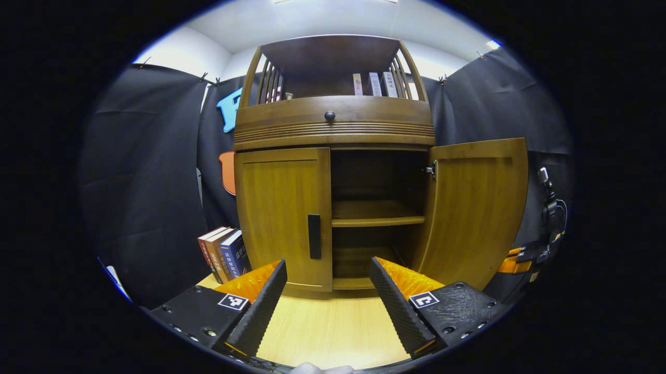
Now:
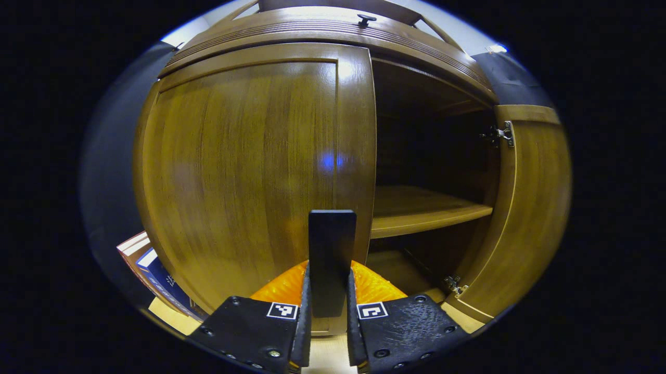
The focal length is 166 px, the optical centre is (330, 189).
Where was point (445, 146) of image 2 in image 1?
[408, 174]
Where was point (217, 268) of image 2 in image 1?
[276, 238]
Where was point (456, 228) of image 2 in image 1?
[411, 229]
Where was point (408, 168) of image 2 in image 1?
[394, 187]
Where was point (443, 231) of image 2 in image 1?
[407, 231]
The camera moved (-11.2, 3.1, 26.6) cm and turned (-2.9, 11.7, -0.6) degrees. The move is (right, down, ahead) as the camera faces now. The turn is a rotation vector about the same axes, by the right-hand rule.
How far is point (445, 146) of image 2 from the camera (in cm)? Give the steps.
In image 1: (408, 174)
Lens distortion: too large to triangulate
Depth ≈ 31.8 cm
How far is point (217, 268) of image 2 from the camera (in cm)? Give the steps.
In image 1: (276, 238)
Lens distortion: too large to triangulate
Depth ≈ 13.8 cm
